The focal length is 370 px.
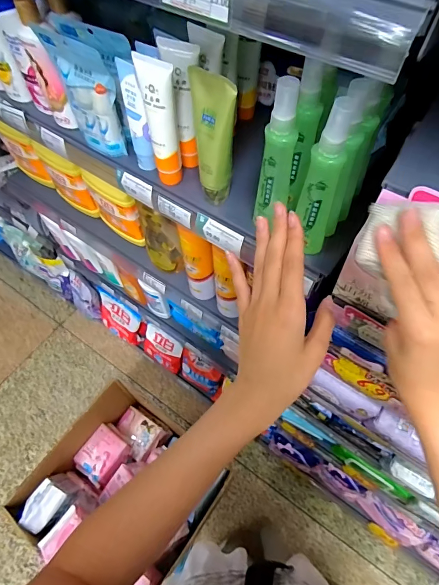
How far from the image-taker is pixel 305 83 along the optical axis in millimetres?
348

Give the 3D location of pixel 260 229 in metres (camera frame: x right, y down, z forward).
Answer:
(0.037, -0.057, 0.332)

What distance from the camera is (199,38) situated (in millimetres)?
419

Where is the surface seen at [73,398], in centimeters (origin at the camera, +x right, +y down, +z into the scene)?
(-59.1, 42.9, 148.8)

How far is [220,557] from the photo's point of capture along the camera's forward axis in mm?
520

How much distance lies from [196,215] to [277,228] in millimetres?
201

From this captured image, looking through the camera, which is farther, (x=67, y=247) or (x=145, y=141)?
(x=67, y=247)

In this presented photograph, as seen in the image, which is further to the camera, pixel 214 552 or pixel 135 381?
pixel 135 381

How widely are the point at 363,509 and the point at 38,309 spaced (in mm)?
1477

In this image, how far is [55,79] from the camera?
498mm

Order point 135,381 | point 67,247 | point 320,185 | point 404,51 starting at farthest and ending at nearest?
point 135,381, point 67,247, point 320,185, point 404,51

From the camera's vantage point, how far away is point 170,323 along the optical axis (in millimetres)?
1175

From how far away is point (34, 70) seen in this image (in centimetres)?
51.1

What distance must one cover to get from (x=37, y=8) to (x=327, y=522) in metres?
1.551

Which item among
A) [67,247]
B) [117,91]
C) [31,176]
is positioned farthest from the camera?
[67,247]

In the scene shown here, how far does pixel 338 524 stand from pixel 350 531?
0.042m

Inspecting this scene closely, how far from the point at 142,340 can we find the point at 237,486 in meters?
0.643

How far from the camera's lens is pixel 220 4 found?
0.244 metres

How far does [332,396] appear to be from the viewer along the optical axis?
682mm

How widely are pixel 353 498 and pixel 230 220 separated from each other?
1074mm

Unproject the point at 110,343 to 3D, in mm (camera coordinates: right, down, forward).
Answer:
(-469, 221, 1583)

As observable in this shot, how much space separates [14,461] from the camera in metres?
1.354

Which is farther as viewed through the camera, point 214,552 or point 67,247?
point 67,247
